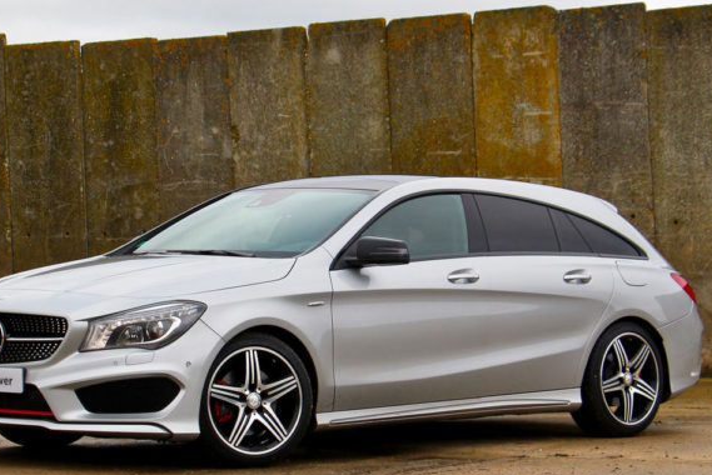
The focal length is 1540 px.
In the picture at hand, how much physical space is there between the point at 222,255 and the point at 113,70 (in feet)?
22.0

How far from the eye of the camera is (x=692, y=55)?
42.5 feet

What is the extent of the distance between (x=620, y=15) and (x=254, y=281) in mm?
6630

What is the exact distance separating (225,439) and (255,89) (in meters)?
7.00

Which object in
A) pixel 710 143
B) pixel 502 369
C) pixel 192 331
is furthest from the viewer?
pixel 710 143

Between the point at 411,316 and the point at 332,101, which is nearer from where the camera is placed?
the point at 411,316

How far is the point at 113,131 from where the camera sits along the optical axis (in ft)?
46.7

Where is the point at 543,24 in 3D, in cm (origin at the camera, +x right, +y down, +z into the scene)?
(159, -181, 1329)

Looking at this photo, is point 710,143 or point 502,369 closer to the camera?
point 502,369

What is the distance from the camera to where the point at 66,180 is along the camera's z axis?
1432cm

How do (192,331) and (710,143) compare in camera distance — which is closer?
(192,331)

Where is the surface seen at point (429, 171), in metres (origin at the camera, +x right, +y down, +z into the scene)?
(0.64, -0.57, 13.47)

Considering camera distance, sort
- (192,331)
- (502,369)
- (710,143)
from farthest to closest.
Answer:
(710,143) > (502,369) > (192,331)

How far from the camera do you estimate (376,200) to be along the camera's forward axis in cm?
830

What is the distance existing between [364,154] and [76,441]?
5.46m

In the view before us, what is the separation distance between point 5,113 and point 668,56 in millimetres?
6106

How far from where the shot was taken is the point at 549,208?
924 cm

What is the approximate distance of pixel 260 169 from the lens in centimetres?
1385

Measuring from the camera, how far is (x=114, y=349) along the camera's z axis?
7.05 metres

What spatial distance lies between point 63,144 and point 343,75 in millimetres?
2768

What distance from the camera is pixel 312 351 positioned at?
298 inches

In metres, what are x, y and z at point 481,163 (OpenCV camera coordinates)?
(1.08, -0.64, 13.43)

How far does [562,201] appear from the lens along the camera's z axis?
935 centimetres
